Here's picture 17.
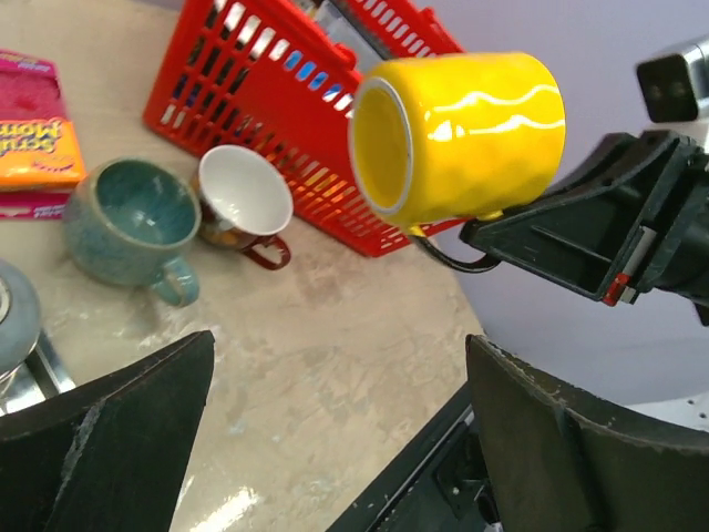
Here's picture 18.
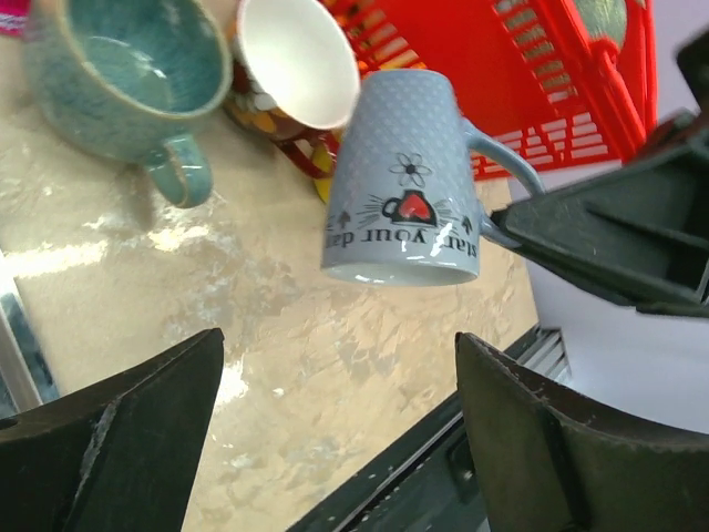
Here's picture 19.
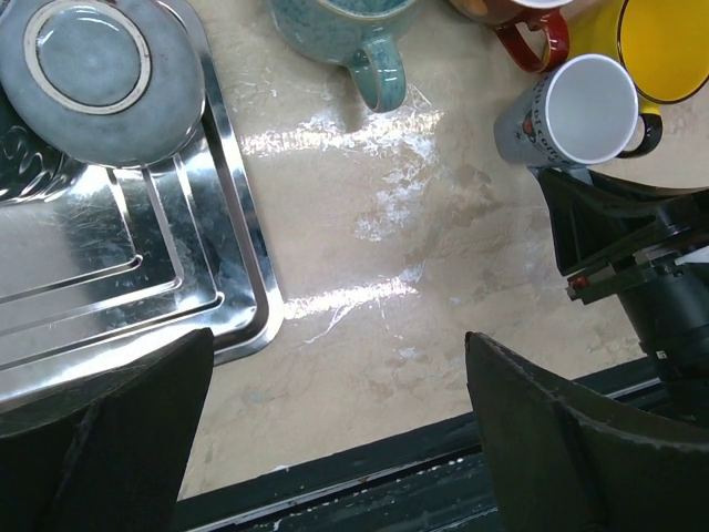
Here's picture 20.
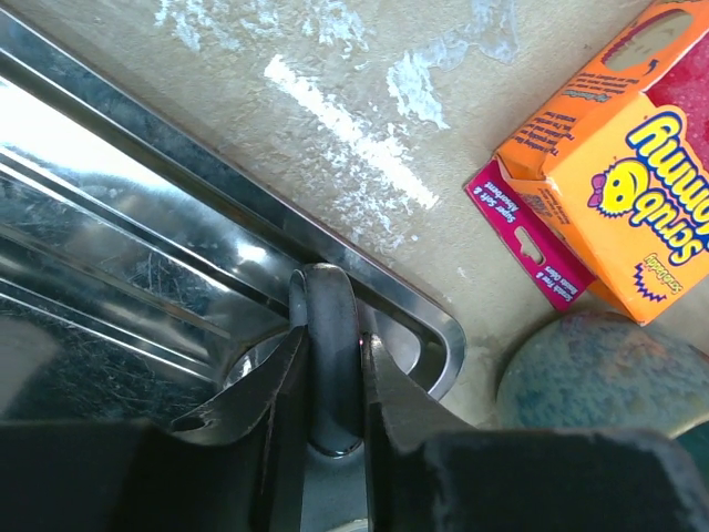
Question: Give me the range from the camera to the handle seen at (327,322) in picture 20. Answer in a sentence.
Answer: The scene depth at the handle seen at (327,322) in picture 20 is 0.131 m.

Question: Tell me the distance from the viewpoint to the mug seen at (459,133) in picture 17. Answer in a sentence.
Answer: From the lens, the mug seen at (459,133) in picture 17 is about 0.184 m away.

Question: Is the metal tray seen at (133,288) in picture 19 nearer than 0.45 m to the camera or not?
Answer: Yes.

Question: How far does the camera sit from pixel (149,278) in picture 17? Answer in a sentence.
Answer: Pixel (149,278) in picture 17 is at a depth of 0.390 m.

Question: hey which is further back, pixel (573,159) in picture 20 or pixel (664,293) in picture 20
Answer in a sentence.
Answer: Between pixel (573,159) in picture 20 and pixel (664,293) in picture 20, the one lying at greater depth is pixel (664,293) in picture 20.

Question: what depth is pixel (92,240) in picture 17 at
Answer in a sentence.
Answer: The picture puts pixel (92,240) in picture 17 at a depth of 0.348 m.

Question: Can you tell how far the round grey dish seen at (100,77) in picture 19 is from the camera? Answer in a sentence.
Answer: The round grey dish seen at (100,77) in picture 19 sits 0.207 m from the camera.

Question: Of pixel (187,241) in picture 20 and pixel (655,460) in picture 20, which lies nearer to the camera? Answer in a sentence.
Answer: Looking at pixel (187,241) in picture 20 and pixel (655,460) in picture 20, the camera sits closer to pixel (655,460) in picture 20.

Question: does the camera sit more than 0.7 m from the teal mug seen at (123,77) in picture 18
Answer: No.

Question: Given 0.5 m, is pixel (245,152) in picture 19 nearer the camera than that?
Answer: Yes.

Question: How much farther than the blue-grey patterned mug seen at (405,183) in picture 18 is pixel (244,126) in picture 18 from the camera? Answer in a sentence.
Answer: Along the optical axis, pixel (244,126) in picture 18 is offset behind the blue-grey patterned mug seen at (405,183) in picture 18 by 0.211 m.

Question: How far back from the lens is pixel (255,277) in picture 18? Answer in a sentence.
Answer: The z-distance from the camera to pixel (255,277) in picture 18 is 0.362 m.

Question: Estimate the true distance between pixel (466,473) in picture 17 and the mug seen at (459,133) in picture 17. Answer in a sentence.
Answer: The distance from pixel (466,473) in picture 17 to the mug seen at (459,133) in picture 17 is 0.572 m.

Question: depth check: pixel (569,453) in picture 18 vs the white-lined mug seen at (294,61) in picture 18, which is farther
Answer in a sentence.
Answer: Of pixel (569,453) in picture 18 and the white-lined mug seen at (294,61) in picture 18, the more distant from the viewpoint is the white-lined mug seen at (294,61) in picture 18.

